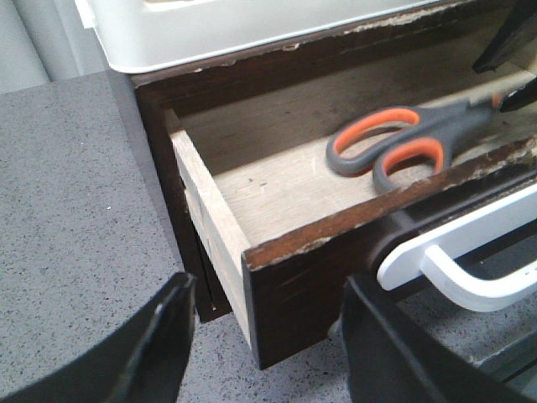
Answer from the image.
The gap between the jaw tips and the white plastic box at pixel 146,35 is about 13.5 cm.
For alignment with the drawer at pixel 233,121, the direction of travel is left.
From the viewpoint of this photo, the scissors are 26.6 cm away.
